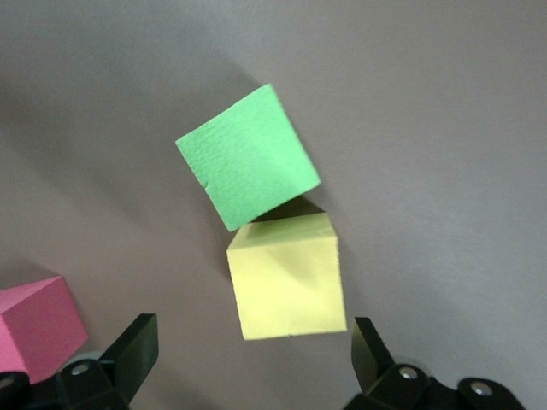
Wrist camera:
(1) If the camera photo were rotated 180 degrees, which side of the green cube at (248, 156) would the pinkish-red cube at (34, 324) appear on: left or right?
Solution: right
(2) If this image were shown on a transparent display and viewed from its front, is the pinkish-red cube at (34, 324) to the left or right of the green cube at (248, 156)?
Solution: left
